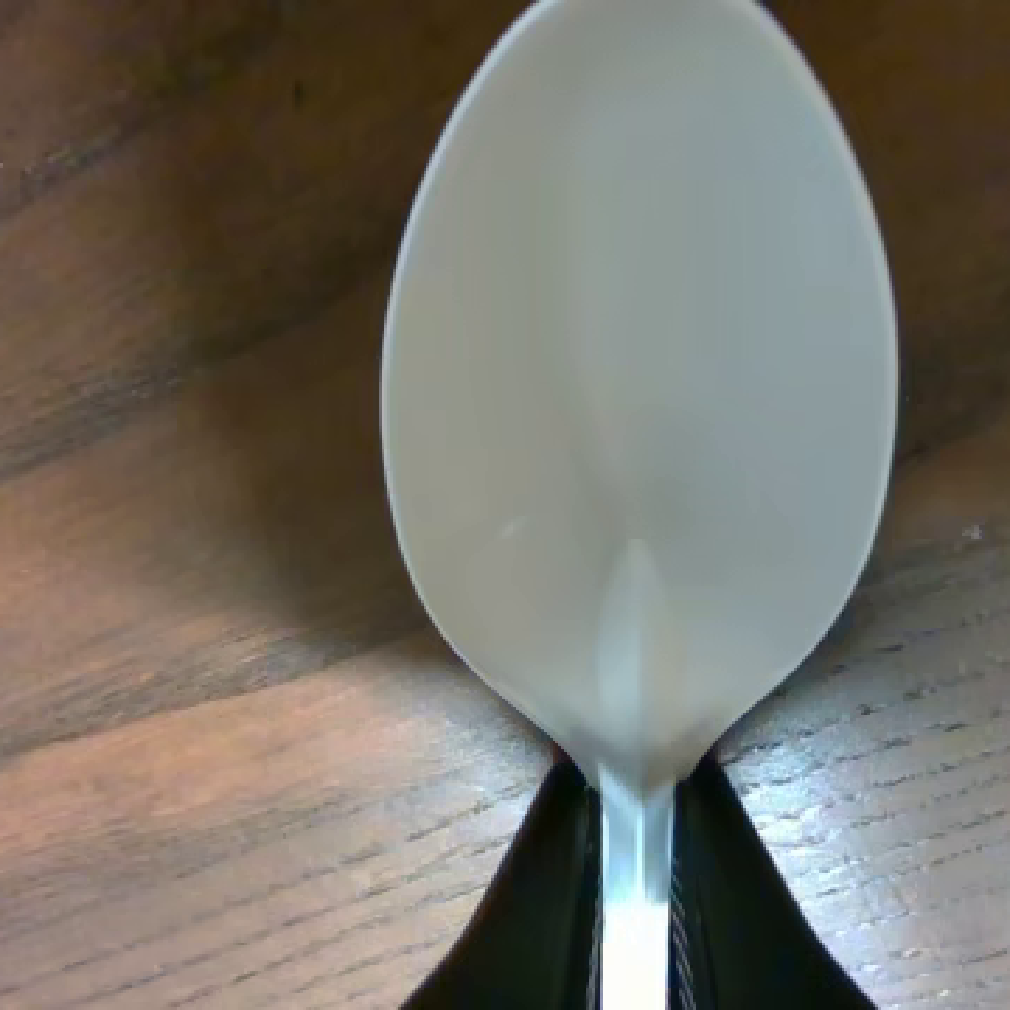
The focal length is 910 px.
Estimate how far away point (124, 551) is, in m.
0.09
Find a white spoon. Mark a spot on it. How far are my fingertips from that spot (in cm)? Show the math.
Where the fingertips would meet: pixel (615, 835), depth ≈ 9.5 cm
White spoon: pixel (641, 368), depth ≈ 7.7 cm
Ahead = object depth − fingertip depth = 7.7 − 9.5 = -1.8 cm
Right of the fingertips ≈ 0.2 cm
Down from the fingertips ≈ -4.6 cm
Total distance = √(ahead² + right² + down²) = √((-1.8)² + 0.2² + (-4.6)²) = 4.9 cm
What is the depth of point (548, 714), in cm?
9.2
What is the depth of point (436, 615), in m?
0.09
